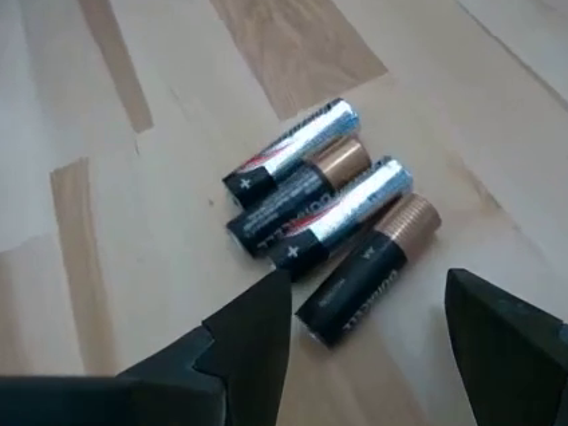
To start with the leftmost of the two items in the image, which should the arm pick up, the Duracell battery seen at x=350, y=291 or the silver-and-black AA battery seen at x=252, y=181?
the silver-and-black AA battery
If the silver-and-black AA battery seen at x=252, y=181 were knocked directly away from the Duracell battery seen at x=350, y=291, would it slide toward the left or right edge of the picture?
left
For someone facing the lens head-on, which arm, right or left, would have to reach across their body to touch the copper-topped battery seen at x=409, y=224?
right
